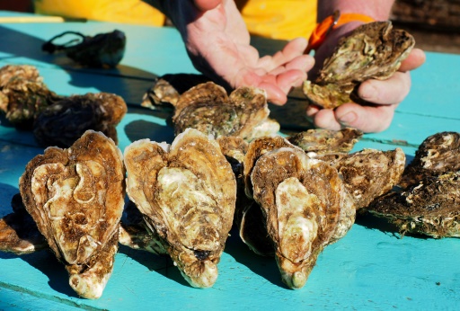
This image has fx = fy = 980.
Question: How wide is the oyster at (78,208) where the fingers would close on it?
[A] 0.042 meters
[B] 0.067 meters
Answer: B

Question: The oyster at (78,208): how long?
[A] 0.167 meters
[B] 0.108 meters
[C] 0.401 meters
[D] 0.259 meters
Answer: B

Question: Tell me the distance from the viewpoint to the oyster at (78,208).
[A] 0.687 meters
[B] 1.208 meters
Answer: A

